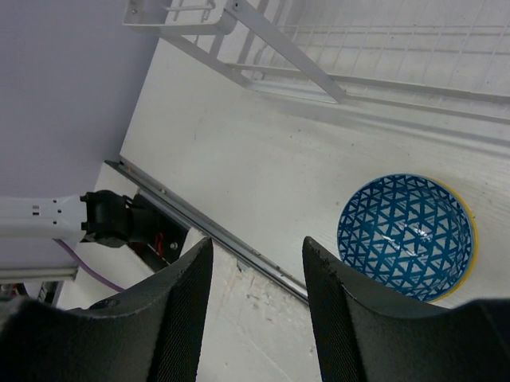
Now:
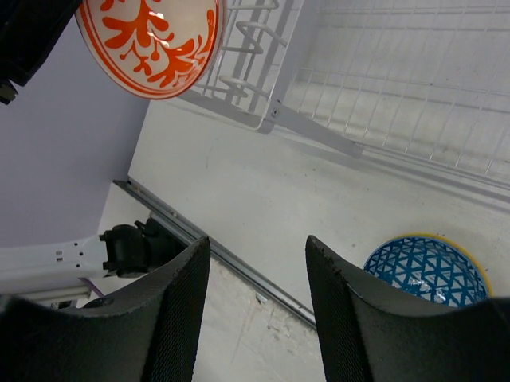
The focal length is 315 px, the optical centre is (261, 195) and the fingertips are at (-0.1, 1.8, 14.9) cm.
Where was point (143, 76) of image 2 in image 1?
out of view
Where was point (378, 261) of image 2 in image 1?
[358, 207]
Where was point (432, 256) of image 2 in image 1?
[415, 202]
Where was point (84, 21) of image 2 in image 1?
out of view
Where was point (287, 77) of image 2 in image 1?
out of view
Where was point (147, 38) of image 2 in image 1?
out of view
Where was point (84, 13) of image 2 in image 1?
out of view
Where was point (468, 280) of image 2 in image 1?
[453, 221]
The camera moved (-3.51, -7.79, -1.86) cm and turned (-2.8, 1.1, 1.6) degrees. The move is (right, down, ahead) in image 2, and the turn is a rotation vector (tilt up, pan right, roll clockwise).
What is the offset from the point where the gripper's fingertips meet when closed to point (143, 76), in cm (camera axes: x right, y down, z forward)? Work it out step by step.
Match in image 1: out of view, so can't triangulate
Depth by eye ≈ 21.4 cm
Right of the camera = (x − centre x) × depth / focal length = (143 − 261) × 21.4 / 315 = -8.0 cm
Down from the camera = (y − centre y) × depth / focal length = (76 − 195) × 21.4 / 315 = -8.1 cm
From the fingertips = (right, down, depth) − fingertips = (-8.0, -8.1, 21.4) − (-0.1, 1.8, 14.9) = (-7.9, -9.9, 6.5) cm
Between the fingers? no
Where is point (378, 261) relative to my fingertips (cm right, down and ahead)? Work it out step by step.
Match in image 1: (358, 207)
Lens distortion: small
Without the rotation = (358, 207) rotated by (2.8, -1.1, -1.6) degrees = (351, 189)
Disparity in y = 189 − 261 = -72 px
Pixels from centre = 189 − 195 = -6 px
Depth = (focal length × move down − pixels from centre × move ahead) / disparity = (315 × (-7.79) − (-6) × (-1.86)) / (-72) = (-2453.85 − 11.16) / (-72) = -2465.01 / (-72) = 34.2 cm
Right of the camera ≈ 12.9 cm
Down from the camera ≈ 7.2 cm
From the fingertips = (right, down, depth) − fingertips = (12.9, 7.2, 34.2) − (-0.1, 1.8, 14.9) = (13.0, 5.4, 19.3) cm
Between the fingers? no
